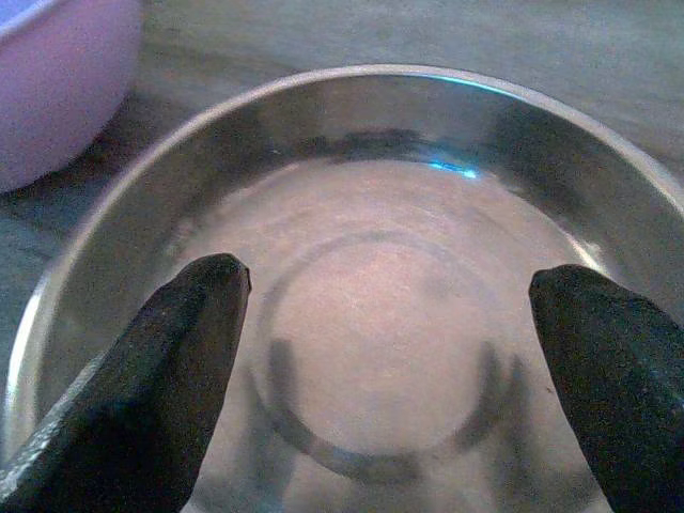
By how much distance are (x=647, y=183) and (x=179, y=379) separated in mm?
128

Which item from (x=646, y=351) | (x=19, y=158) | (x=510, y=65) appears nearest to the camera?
(x=646, y=351)

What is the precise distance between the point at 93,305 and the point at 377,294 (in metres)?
0.08

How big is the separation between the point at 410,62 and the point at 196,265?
0.457 ft

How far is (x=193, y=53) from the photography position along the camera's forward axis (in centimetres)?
19.2

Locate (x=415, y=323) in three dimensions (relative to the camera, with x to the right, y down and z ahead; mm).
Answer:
(22, 22, 128)

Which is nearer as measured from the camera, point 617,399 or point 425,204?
point 617,399

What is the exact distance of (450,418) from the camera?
11.7 cm

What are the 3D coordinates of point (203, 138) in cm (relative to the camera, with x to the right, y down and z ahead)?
(-4.3, -3.5, 13.5)

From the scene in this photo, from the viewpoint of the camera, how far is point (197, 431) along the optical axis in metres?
0.07

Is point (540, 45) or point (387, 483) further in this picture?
point (540, 45)

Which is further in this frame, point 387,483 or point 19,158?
point 19,158

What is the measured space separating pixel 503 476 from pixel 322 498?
0.05 metres

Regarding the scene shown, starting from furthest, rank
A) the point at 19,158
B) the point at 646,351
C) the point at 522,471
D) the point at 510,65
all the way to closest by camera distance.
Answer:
the point at 510,65, the point at 19,158, the point at 522,471, the point at 646,351

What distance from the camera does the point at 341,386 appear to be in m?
0.12

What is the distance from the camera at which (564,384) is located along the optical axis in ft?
0.27

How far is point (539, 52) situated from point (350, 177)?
0.338 ft

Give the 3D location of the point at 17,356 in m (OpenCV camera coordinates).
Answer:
(-0.075, 0.025, 0.100)

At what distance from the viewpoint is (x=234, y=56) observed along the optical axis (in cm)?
19.0

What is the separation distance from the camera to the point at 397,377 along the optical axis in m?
0.12

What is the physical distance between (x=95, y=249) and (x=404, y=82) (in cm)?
10.5

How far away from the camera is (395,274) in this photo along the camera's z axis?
135 mm

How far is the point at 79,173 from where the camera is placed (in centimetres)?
16.0
